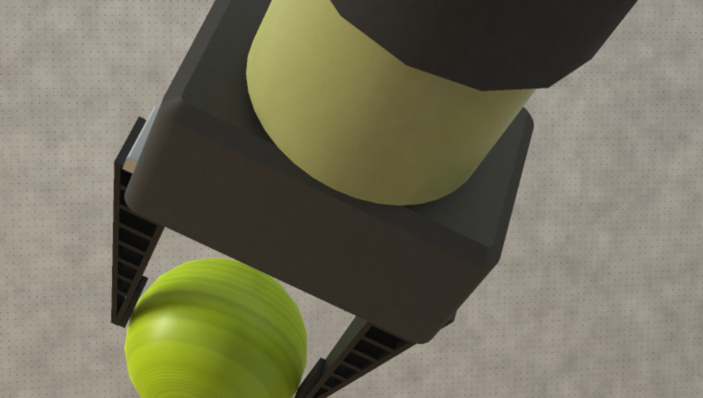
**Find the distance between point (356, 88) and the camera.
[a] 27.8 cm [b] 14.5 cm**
a

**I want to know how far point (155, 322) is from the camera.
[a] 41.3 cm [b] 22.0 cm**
a

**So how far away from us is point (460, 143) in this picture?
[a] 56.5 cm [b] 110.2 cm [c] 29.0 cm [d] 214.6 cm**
c

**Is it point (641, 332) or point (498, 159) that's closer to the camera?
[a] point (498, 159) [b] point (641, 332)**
a

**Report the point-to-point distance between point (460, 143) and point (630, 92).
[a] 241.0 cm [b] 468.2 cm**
a

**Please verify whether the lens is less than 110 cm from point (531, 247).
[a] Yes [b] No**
b

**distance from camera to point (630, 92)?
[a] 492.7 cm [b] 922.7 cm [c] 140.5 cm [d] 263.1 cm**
d

